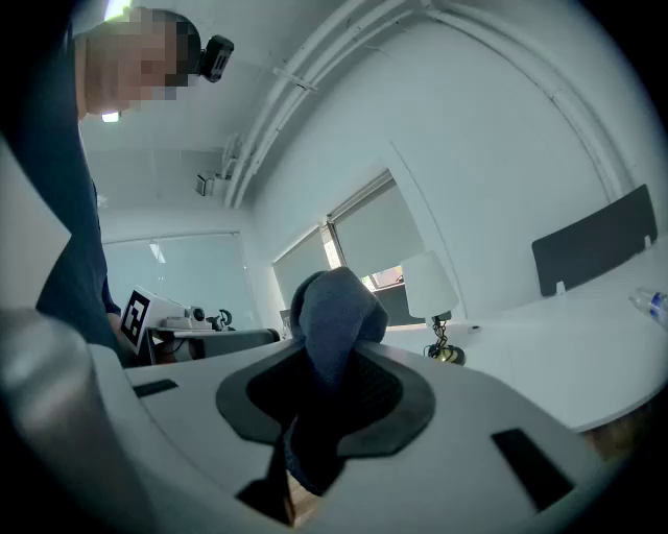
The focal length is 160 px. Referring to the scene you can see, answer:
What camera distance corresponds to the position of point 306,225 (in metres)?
1.511

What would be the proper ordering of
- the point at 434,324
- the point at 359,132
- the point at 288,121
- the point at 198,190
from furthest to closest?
the point at 198,190 → the point at 288,121 → the point at 359,132 → the point at 434,324

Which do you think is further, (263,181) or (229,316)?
(263,181)

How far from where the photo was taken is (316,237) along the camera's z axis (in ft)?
5.205

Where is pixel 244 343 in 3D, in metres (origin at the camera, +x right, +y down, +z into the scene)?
(-0.091, 0.081, 0.138)

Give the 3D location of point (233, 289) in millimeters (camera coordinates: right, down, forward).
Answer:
(-1453, 371, 2039)

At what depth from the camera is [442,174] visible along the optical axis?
65.1 centimetres

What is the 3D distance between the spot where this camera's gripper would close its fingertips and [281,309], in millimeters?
2421

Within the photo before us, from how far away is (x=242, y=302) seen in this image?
6.756 feet

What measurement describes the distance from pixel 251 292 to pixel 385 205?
2.107 metres

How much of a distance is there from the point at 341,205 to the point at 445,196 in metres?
0.844

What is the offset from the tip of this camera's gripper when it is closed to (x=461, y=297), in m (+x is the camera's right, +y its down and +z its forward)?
(0.658, 0.120, 0.559)

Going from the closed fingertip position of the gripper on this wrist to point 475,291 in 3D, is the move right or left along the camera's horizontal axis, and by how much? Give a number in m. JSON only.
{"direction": "right", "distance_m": 0.707}

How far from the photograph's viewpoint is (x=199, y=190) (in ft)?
6.258

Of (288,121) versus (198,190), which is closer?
(288,121)

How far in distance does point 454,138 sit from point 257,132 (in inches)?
65.79

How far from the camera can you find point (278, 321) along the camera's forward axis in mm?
2227

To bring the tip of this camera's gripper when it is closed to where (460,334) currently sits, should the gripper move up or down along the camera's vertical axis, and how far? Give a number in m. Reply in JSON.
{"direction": "down", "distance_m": 0.253}

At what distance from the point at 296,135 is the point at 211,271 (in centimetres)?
209.6

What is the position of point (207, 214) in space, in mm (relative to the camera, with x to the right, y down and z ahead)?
(-1971, -771, 2008)

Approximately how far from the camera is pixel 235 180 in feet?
5.711

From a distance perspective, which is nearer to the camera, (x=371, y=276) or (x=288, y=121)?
(x=371, y=276)

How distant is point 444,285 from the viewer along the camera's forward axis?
395 millimetres

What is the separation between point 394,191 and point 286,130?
1527mm

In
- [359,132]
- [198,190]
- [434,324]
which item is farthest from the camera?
[198,190]

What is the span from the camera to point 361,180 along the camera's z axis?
1.066 meters

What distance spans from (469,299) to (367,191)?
3.245ft
